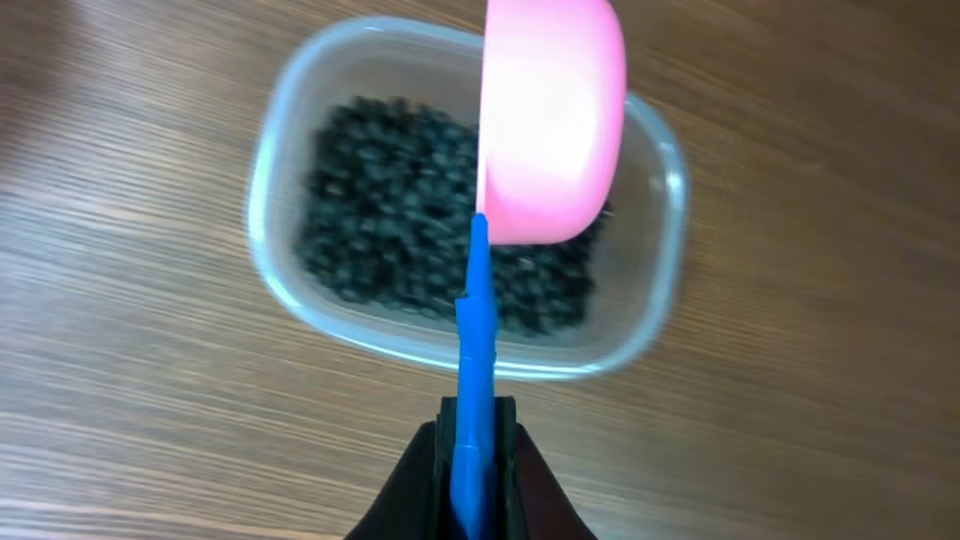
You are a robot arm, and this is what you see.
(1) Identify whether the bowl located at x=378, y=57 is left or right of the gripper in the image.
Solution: left
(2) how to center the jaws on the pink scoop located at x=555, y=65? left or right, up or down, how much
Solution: right by 0.019 m / up by 0.067 m
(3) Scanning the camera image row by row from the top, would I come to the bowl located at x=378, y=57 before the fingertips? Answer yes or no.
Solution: yes
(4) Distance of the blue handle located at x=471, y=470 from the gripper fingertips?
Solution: about 0.024 m
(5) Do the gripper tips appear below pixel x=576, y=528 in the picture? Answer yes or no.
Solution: no
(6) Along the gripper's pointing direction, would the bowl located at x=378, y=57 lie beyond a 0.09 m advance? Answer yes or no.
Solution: yes
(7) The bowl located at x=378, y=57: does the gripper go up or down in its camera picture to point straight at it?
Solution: up
